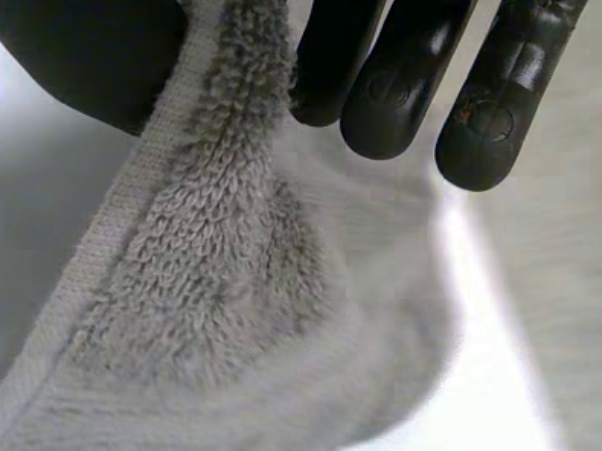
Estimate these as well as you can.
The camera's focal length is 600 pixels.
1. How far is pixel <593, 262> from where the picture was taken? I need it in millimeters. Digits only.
604
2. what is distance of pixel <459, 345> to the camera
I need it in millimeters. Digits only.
518
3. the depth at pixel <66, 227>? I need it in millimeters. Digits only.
245
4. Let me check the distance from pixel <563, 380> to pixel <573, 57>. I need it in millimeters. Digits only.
331
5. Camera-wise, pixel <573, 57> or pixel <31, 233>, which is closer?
pixel <31, 233>
